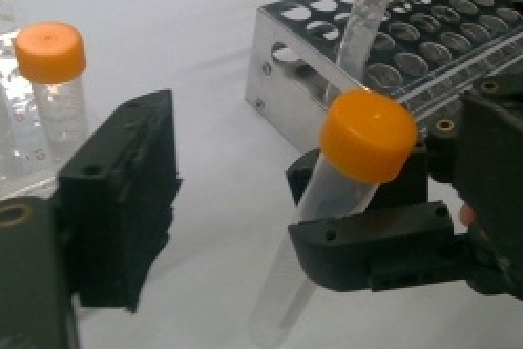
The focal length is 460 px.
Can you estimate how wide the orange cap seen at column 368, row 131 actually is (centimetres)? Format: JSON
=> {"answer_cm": 1.9}
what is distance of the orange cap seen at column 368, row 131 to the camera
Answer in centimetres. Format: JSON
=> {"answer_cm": 10.2}
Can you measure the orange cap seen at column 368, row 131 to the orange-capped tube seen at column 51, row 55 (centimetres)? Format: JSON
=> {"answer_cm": 10.0}
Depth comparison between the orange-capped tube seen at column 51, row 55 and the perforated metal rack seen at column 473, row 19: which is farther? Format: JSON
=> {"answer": "perforated metal rack"}
